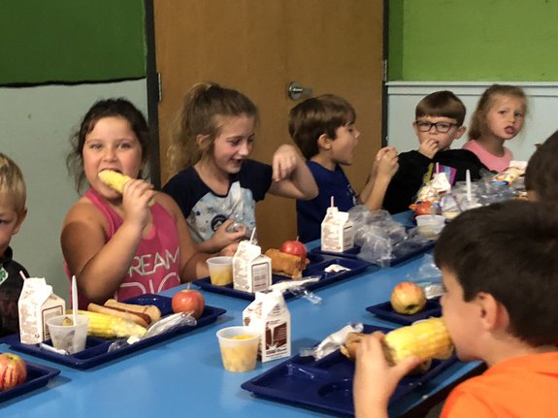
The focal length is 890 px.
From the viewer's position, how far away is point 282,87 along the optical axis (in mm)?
5133

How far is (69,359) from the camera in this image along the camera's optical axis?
1.82m

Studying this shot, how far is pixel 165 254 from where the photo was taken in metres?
2.76

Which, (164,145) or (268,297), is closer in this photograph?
(268,297)

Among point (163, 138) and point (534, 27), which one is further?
point (534, 27)

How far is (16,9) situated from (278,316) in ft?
7.98

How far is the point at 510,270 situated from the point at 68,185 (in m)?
2.99

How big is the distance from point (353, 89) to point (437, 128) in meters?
1.78

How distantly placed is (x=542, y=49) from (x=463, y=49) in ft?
1.67

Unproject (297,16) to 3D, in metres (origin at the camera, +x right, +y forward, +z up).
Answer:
(0.10, 5.21, 1.11)

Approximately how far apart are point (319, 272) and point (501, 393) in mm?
1359

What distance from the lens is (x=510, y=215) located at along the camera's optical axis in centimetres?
135

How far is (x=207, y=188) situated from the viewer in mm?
3131

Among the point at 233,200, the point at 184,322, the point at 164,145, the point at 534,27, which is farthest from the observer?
the point at 534,27

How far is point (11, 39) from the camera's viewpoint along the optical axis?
3711 mm

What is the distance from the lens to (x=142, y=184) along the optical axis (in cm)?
237

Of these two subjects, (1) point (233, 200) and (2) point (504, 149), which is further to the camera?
(2) point (504, 149)

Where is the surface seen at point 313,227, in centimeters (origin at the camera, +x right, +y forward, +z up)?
(14, 357, -7)

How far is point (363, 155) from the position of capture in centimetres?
580

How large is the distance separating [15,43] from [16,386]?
2.40m

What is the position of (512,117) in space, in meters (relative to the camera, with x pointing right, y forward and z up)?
(1.07, 4.22, 0.42)

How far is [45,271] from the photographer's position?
3961mm

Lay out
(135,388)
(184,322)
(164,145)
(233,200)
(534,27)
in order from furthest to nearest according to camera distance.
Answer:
1. (534,27)
2. (164,145)
3. (233,200)
4. (184,322)
5. (135,388)
